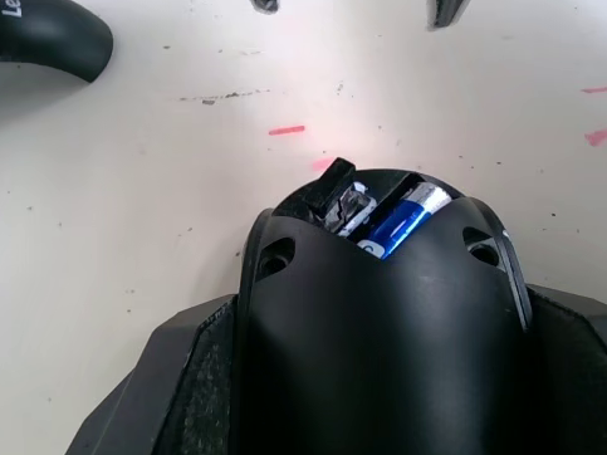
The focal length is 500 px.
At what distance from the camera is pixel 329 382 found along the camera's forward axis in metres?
0.078

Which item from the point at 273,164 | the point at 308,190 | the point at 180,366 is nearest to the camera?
the point at 180,366

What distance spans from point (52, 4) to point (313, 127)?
0.355 ft

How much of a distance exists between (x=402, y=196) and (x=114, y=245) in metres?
0.077

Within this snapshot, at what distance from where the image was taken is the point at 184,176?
0.147 m

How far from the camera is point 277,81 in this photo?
17.0 centimetres

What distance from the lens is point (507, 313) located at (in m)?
0.086

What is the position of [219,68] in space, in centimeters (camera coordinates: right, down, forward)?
(-2.9, -5.5, 17.8)

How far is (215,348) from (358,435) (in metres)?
0.026

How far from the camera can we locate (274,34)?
0.615 feet

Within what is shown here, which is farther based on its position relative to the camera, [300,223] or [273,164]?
[273,164]

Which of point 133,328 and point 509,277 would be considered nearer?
point 509,277

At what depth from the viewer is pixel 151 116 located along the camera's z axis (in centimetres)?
16.6

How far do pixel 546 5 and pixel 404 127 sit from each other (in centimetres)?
8.7

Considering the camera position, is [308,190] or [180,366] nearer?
[180,366]

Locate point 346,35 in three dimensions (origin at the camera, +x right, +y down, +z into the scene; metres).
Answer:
(0.016, -0.069, 0.182)

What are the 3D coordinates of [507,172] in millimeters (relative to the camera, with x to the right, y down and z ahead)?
(57, -15, 135)

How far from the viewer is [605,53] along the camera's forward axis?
0.165 metres

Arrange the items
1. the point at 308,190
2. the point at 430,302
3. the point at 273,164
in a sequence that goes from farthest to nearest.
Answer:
the point at 273,164
the point at 308,190
the point at 430,302

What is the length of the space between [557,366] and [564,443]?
12 mm

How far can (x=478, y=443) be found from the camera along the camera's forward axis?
0.072 m

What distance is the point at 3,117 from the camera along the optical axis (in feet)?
0.578

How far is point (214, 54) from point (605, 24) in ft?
0.463
